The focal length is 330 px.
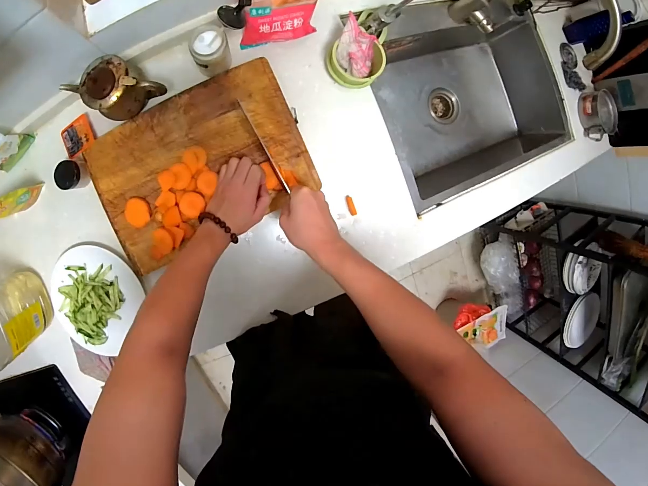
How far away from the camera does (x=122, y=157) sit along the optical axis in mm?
508

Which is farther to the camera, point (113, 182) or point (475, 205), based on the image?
point (475, 205)

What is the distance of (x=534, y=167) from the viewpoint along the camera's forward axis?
71.2cm

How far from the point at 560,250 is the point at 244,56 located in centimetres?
112.7

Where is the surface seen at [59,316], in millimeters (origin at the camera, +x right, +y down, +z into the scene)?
(-579, 170, 546)

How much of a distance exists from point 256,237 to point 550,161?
77.6cm

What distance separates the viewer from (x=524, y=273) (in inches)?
50.46

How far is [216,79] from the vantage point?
1.691 ft

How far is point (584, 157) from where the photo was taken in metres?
0.752

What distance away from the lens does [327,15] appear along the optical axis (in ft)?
1.799

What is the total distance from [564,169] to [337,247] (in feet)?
2.422

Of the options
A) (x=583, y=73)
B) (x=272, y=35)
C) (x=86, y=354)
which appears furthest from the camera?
(x=583, y=73)

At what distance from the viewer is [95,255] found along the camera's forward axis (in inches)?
21.58

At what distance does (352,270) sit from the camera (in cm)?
43.1

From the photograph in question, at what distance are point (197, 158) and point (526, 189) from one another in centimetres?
75.6

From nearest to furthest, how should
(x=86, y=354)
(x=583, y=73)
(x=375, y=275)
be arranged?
(x=375, y=275) < (x=86, y=354) < (x=583, y=73)

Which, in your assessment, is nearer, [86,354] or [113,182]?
[113,182]

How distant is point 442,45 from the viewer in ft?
2.591

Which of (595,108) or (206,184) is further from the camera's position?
(595,108)

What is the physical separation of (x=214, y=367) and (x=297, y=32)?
1.383m

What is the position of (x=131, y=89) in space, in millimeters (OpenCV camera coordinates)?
(-312, -244, 429)

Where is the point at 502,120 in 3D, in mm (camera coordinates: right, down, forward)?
(573, -385, 897)

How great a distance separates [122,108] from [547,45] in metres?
1.068
